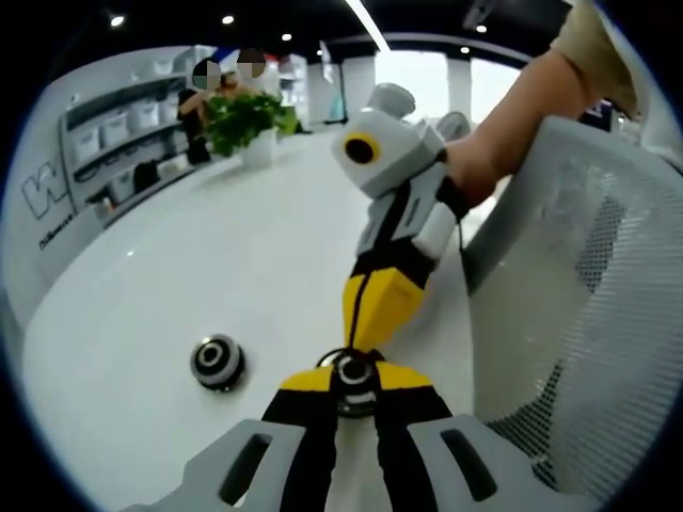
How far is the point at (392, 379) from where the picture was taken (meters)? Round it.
Around 0.09m.
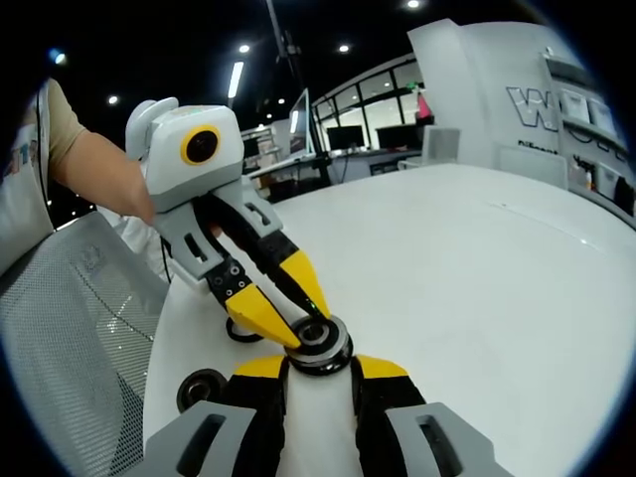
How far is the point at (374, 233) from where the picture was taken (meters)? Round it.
Around 0.29m.
